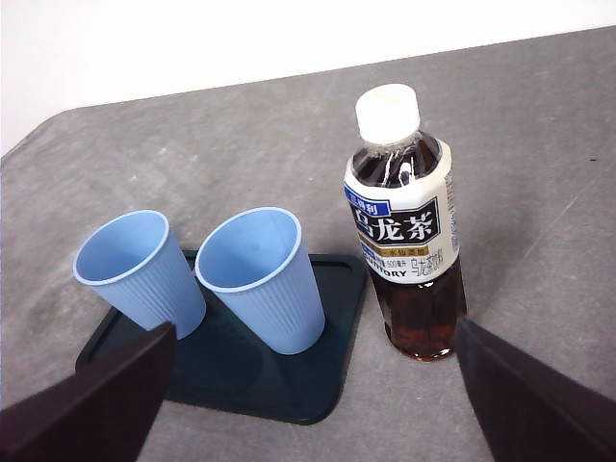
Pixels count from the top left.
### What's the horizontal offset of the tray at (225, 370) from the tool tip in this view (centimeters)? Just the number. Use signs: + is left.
7.8

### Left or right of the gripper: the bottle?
right

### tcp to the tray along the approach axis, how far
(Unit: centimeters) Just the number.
20.0

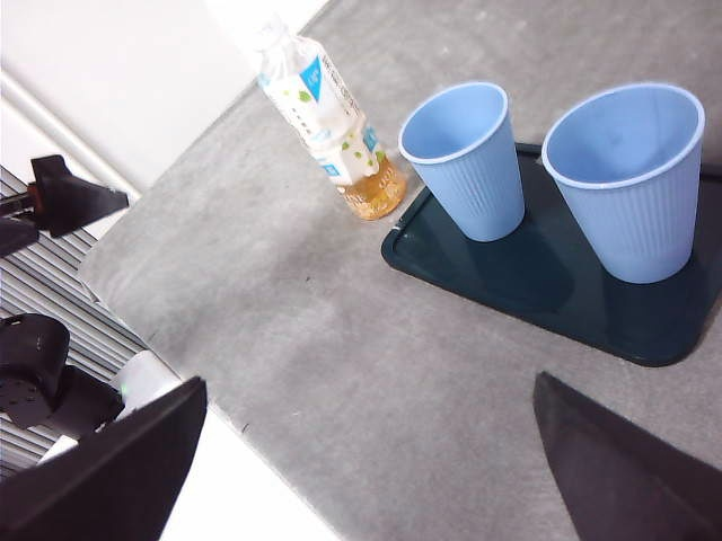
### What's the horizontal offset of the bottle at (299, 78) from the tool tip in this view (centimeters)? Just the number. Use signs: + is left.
5.5

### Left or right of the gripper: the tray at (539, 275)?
right

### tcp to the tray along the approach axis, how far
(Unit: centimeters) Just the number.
25.1

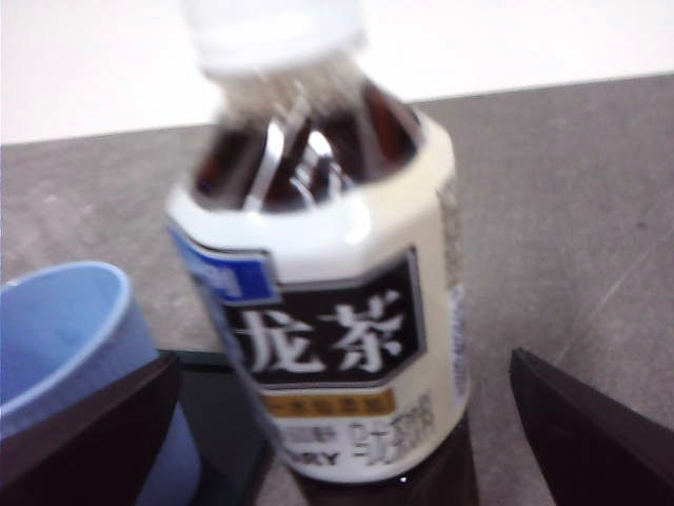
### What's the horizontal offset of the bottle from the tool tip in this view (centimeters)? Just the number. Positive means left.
0.7

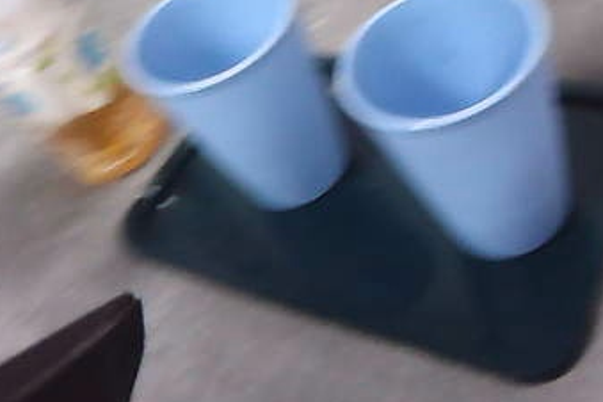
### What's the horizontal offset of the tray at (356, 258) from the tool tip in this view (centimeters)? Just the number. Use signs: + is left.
2.2

